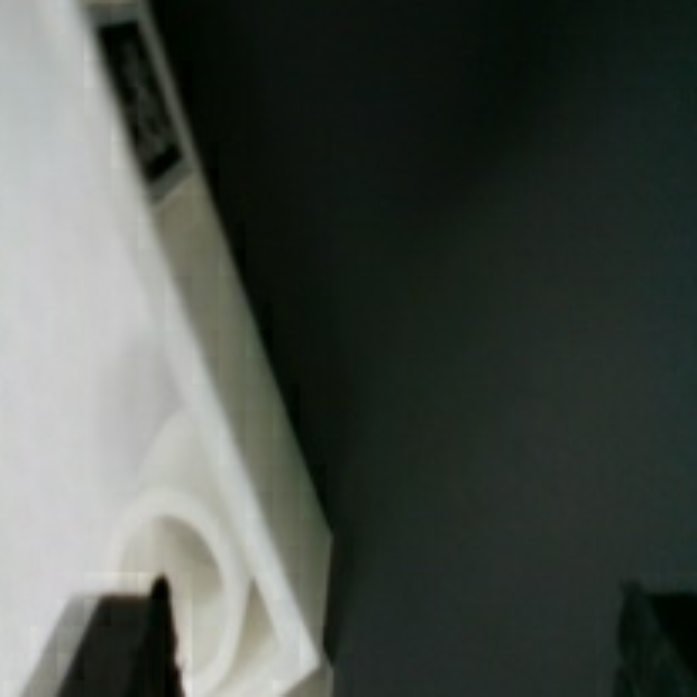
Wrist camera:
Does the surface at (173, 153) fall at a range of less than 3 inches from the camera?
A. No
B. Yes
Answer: A
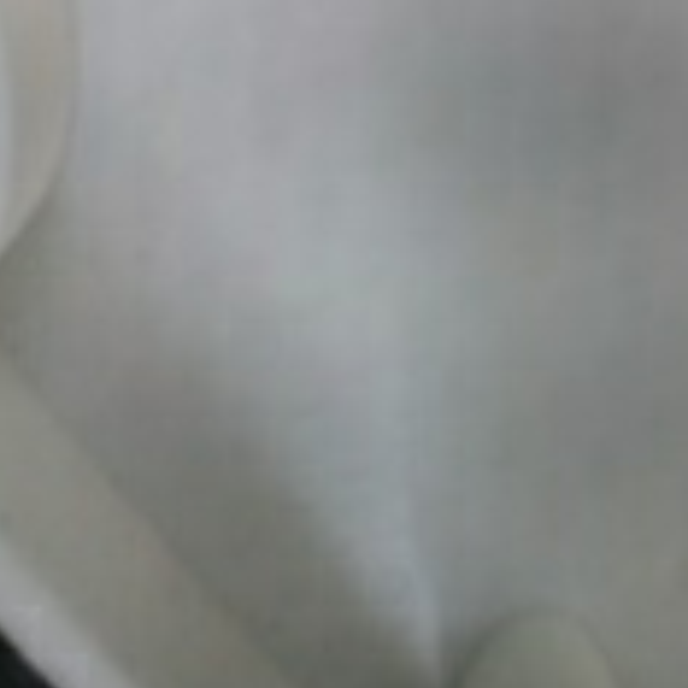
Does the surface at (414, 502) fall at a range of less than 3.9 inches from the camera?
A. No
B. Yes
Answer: A
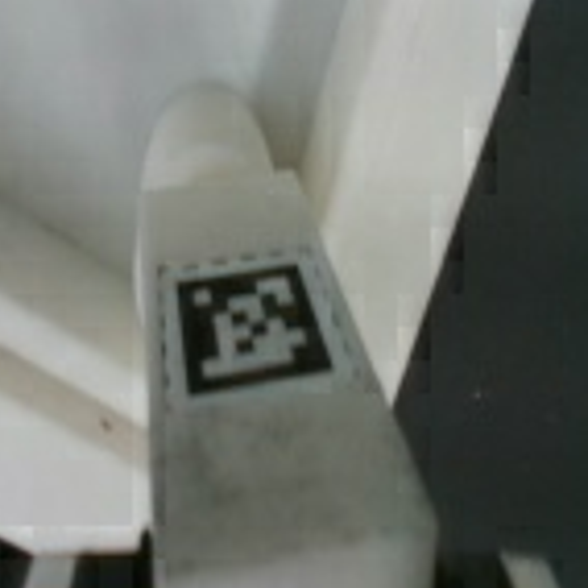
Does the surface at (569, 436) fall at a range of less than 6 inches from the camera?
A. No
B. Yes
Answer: A
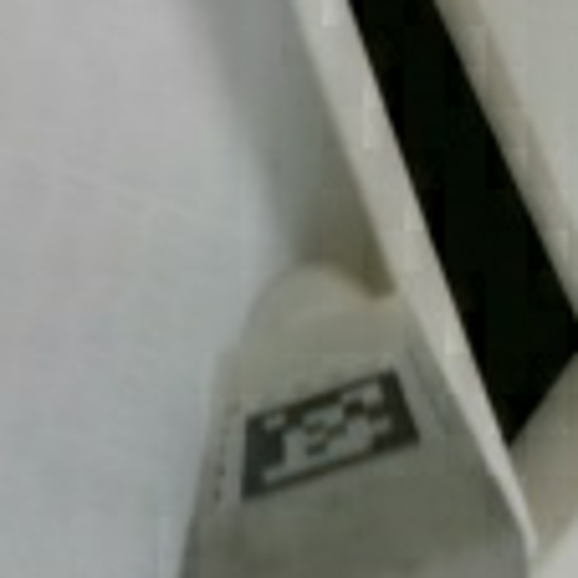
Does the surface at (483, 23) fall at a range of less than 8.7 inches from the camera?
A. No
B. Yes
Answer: B
